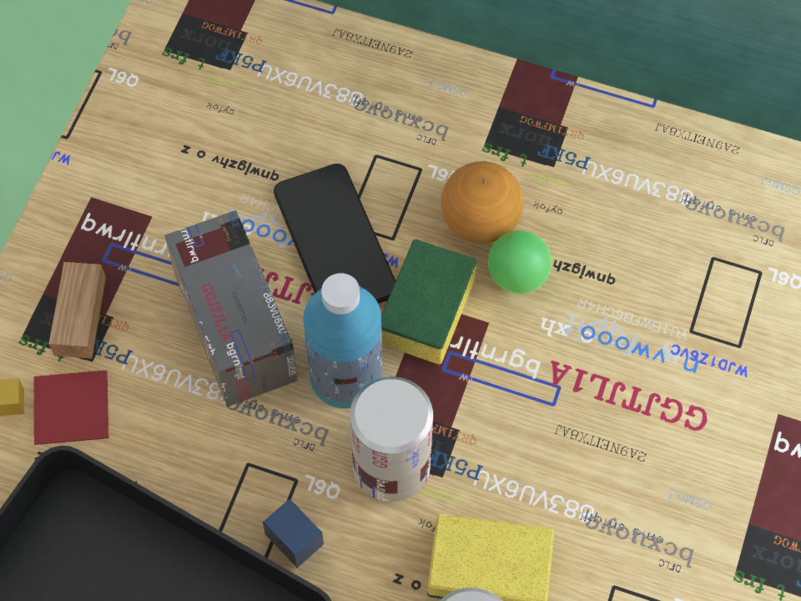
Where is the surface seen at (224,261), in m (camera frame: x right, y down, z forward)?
(-0.151, -0.033, 1.430)

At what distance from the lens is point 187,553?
1.39m

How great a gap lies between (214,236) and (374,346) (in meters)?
0.18

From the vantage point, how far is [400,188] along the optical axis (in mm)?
1551

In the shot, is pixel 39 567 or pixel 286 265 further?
pixel 286 265

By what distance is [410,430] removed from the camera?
131.4 cm

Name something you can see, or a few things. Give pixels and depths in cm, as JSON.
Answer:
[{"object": "bottle", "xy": [342, 340], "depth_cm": 134.2}, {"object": "box", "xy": [232, 308], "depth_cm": 141.0}]

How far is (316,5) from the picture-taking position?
1.64 metres

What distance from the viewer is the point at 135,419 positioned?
1.45 m

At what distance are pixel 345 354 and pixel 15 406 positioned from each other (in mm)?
302

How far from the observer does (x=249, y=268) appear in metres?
1.43

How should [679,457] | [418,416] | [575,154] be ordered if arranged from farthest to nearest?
[575,154] > [679,457] > [418,416]

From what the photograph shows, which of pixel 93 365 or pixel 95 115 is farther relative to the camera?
pixel 95 115

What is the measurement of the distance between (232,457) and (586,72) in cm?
57.5

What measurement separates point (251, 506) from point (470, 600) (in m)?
0.24

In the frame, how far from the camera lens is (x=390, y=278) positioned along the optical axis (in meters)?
1.50

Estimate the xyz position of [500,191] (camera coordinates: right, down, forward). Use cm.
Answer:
(8.8, -9.6, 147.4)

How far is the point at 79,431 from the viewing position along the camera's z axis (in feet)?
4.73
